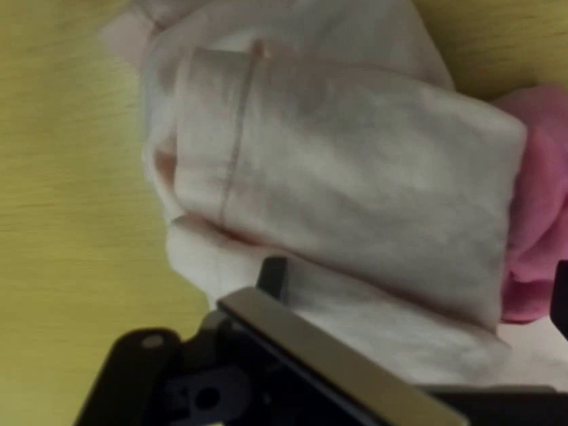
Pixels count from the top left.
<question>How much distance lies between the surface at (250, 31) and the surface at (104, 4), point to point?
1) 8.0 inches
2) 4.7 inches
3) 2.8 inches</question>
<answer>2</answer>
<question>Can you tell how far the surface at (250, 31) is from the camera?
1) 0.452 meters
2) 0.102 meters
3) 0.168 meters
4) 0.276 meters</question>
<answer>3</answer>
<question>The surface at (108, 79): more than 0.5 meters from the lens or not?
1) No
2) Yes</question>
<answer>1</answer>
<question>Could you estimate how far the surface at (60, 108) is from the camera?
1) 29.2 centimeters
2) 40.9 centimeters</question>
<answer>1</answer>
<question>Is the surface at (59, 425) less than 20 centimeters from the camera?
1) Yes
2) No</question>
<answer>2</answer>
